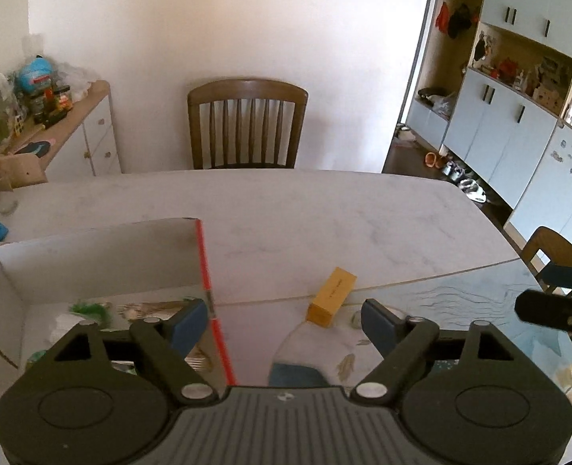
> I'd like to know how much farther the surface at (45, 159) is than the surface at (144, 352) from where the camera is. Use cm.
38.6 centimeters.
> I'd like to know how much farther the surface at (195, 121) is than the surface at (383, 378) from where the camera is. Use cm.
80.6 centimeters.
> I'd like to know how much farther the surface at (97, 16) is than the surface at (167, 360) from where the camera is. Use cm.
50.4 centimeters.
> In three-dimensional space, how far apart are the surface at (167, 360) and the surface at (301, 94) (cm)?
95.5 centimeters.
> Length of the straight line joining the surface at (383, 378) and the surface at (45, 159) (cm)?
68.2 centimeters.
> Give me the range from the camera to the surface at (301, 94). Use cm.
89.6 centimeters.
